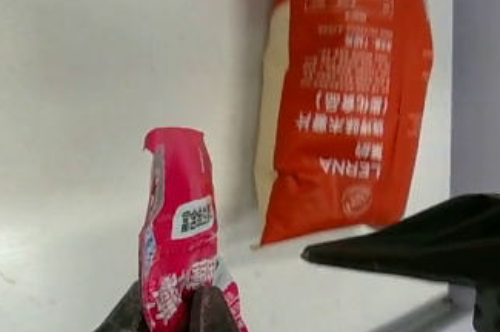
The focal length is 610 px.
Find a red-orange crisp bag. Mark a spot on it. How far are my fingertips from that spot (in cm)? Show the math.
Where the fingertips would meet: at (178, 298), depth ≈ 14.9 cm
Red-orange crisp bag: at (346, 56), depth ≈ 42.7 cm
Forward = object depth - fingertip depth = 42.7 - 14.9 = 27.8 cm
Right of the fingertips ≈ 10.9 cm
Down from the fingertips ≈ -14.0 cm
Total distance = √(forward² + right² + down²) = √(27.8² + 10.9² + (-14.0)²) = 33.0 cm
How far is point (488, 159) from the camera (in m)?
0.732
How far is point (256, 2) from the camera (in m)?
0.476
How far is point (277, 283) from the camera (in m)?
0.536
